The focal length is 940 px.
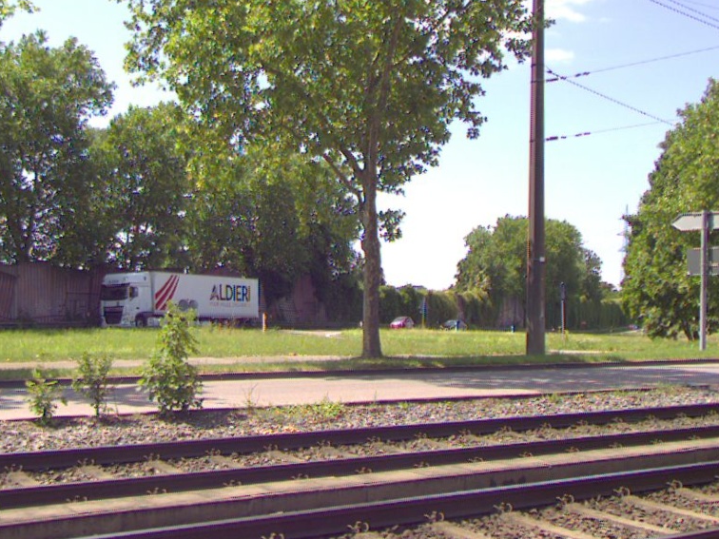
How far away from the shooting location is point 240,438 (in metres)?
9.31

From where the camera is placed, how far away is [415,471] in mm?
7499

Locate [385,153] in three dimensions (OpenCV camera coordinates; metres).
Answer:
(0.61, -3.00, 25.77)

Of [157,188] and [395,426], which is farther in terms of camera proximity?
[157,188]

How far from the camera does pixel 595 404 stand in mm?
12689

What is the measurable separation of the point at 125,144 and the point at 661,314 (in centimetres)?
3709

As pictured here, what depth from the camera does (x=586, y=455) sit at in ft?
28.6

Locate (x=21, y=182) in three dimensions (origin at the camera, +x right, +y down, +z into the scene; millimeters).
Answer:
(-22981, -5736, 61161)

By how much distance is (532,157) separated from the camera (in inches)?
1090

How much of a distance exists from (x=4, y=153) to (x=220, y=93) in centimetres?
3358

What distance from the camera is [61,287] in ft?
202

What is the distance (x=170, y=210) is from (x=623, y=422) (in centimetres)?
6053

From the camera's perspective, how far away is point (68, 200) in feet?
195

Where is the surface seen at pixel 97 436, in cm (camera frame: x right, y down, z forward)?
(-267, 164, 924)

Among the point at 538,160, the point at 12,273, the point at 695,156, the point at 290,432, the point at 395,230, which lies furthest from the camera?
the point at 12,273

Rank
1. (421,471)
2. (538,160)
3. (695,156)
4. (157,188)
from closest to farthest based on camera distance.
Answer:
(421,471) → (538,160) → (695,156) → (157,188)

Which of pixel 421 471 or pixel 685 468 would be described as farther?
pixel 685 468

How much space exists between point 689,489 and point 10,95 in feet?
177

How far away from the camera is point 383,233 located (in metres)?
25.1

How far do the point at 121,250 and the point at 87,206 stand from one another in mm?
4079

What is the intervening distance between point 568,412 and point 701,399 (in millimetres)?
2784

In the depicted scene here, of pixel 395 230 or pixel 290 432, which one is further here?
pixel 395 230

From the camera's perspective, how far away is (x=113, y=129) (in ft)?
214
